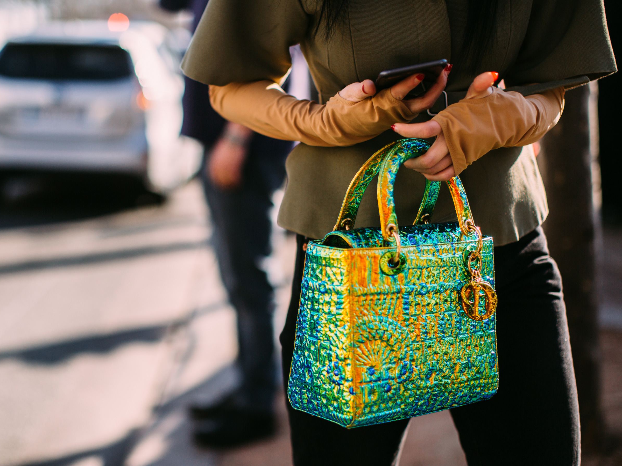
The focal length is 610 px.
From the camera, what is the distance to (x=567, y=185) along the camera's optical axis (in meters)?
2.26

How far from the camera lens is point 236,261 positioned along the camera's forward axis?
2.44 meters

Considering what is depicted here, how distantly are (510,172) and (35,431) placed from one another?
7.66 feet

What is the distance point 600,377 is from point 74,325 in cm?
289

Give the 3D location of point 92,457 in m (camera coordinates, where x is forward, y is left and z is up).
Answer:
(2.43, 0.87, -0.90)

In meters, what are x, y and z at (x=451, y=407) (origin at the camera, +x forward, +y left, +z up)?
(1.11, -0.25, -0.31)

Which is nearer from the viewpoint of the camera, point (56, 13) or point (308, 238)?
point (308, 238)

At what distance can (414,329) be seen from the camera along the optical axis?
39.8 inches

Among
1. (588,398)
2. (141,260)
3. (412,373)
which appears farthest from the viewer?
(141,260)

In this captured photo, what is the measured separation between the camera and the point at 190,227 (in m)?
6.08

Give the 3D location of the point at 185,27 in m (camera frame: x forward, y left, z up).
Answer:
(3.47, 0.71, 1.17)

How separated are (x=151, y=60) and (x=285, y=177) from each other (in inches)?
175

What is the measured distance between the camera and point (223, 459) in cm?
243

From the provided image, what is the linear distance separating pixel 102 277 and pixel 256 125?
3570 millimetres

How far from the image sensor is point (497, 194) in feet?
3.94

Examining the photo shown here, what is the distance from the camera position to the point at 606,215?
254 inches

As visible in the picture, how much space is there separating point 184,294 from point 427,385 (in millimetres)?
3446

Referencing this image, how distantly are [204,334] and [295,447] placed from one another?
247cm

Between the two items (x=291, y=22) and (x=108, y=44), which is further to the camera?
(x=108, y=44)

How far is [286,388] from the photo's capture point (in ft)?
4.10

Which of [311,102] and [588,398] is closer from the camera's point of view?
[311,102]

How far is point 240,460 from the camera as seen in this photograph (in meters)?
2.41

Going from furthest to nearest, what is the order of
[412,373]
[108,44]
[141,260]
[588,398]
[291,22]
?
1. [108,44]
2. [141,260]
3. [588,398]
4. [291,22]
5. [412,373]
